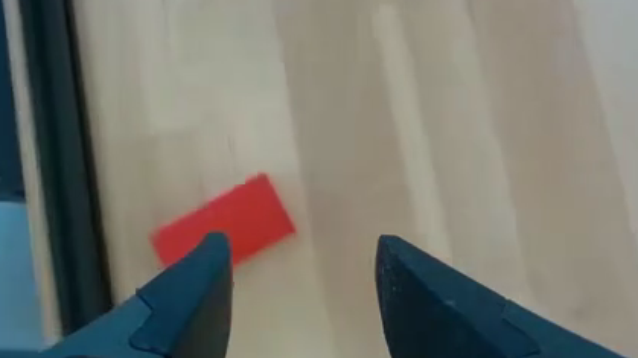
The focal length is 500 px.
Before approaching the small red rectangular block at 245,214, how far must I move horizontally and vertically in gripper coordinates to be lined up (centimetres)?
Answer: It's 1.8 cm left and 3.8 cm down in the gripper's frame.
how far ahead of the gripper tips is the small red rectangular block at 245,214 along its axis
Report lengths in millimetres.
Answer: 106 mm ahead.
